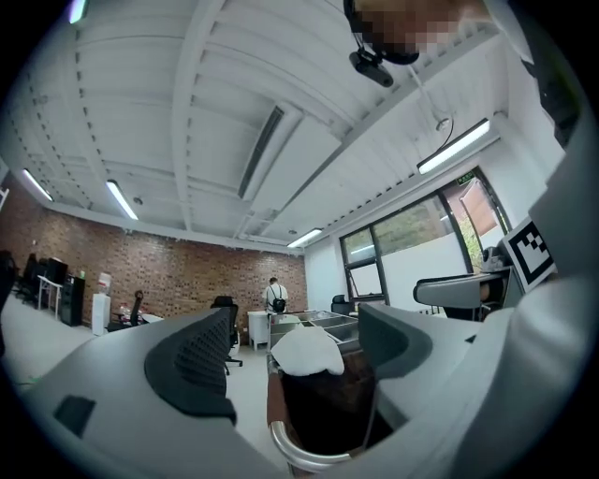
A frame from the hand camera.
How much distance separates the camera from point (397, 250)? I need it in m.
~2.63 meters.
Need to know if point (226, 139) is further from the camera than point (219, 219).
No.
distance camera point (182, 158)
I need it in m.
~1.43 meters.
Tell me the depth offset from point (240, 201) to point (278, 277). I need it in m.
~1.43 meters.
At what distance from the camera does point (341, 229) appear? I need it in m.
~3.70 meters.
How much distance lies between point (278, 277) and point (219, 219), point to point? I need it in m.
~2.23 meters.
